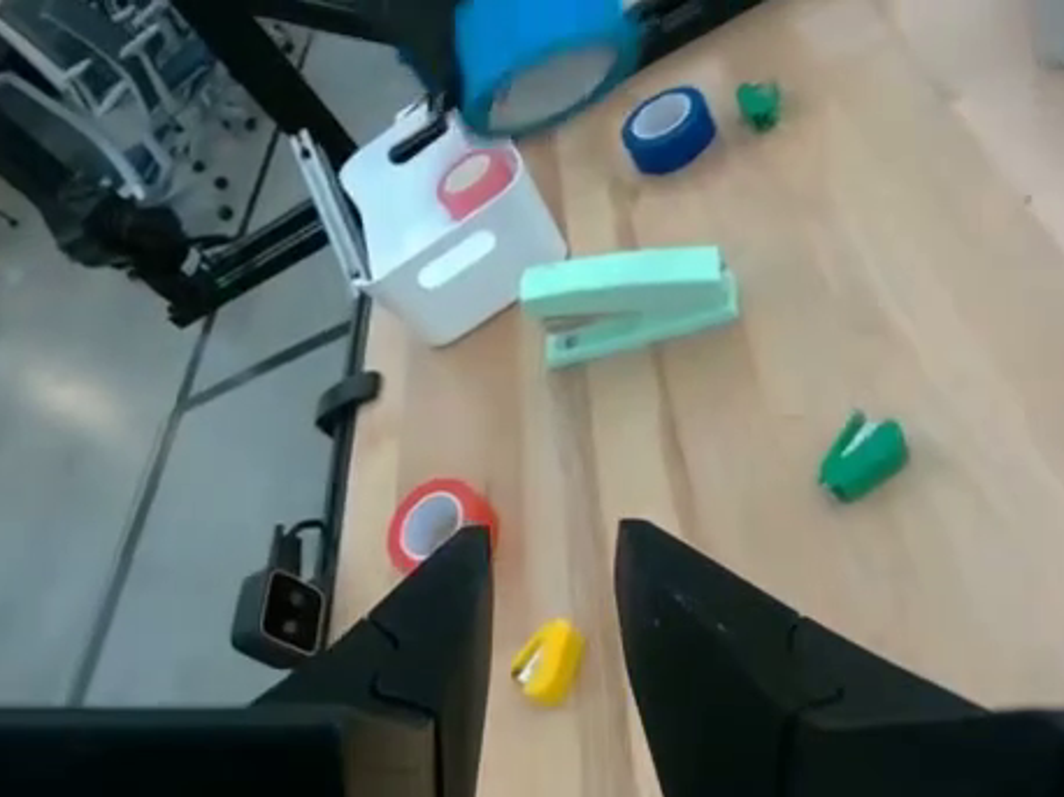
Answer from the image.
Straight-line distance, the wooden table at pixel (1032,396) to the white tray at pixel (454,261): 323 millimetres.
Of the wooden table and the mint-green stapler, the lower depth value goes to the wooden table.
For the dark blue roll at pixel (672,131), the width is 60 millimetres.
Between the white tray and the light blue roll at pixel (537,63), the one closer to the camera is the light blue roll.
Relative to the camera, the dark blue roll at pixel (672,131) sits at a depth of 502 millimetres.
